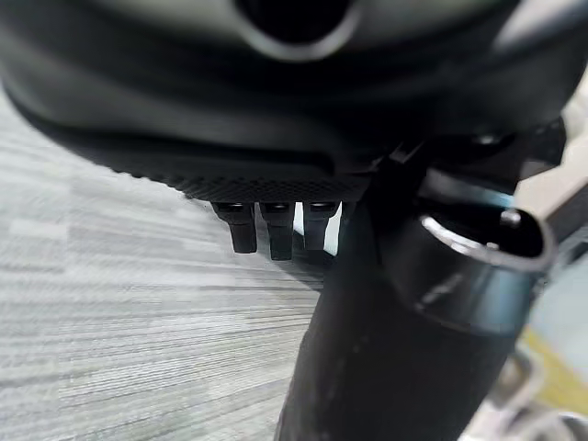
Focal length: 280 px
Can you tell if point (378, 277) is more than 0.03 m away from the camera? Yep.
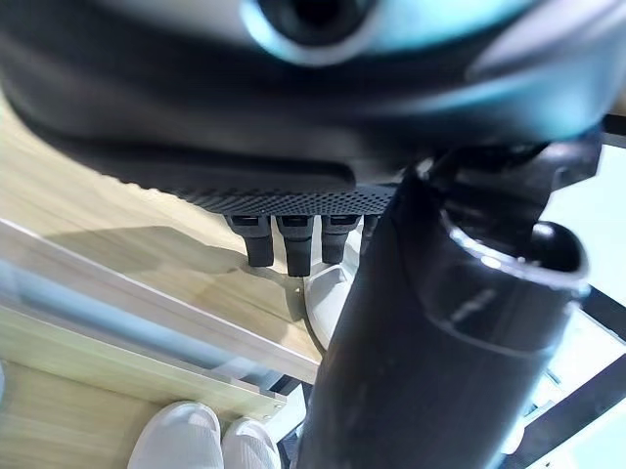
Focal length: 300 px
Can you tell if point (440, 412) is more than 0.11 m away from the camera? Nope.
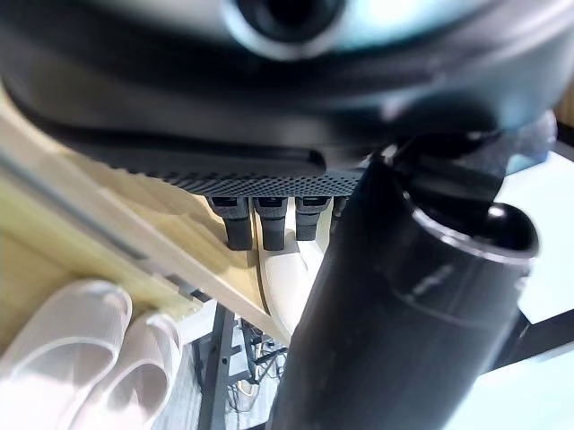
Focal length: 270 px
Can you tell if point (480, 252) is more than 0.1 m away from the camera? Nope.
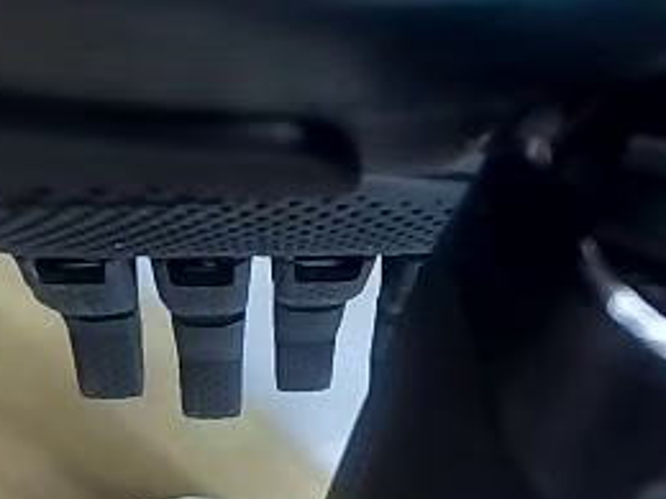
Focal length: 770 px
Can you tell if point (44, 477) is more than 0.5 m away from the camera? Nope.
